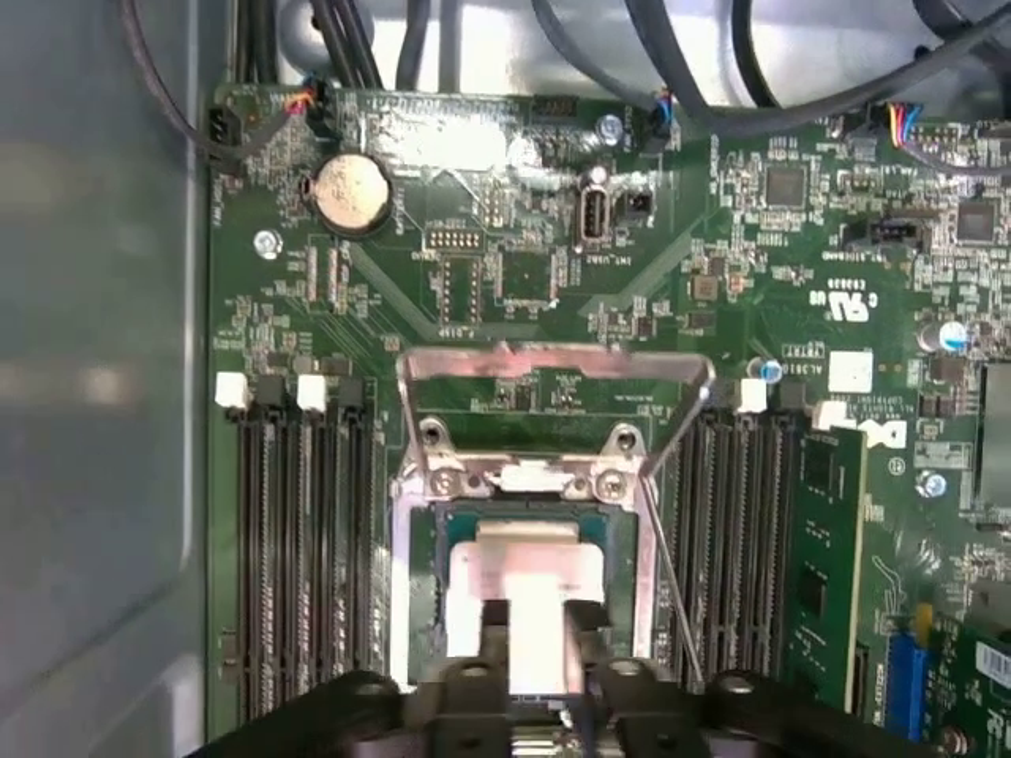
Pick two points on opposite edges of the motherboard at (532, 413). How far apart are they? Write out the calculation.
Real size ≈ 22.8 cm
Edge pixels: (209, 413), (986, 413)
Size in the image = 986 - 209 = 777 px
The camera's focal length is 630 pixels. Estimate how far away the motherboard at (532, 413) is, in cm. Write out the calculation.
Depth = focal length · real size / size in the image = 630 · 22.8 / 777 = 18.5 cm
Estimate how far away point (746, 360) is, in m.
0.182
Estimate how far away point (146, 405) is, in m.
0.149
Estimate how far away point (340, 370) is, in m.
0.177
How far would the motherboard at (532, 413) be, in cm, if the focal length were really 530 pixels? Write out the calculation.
Depth = focal length · real size / size in the image = 530 · 22.8 / 777 = 15.6 cm
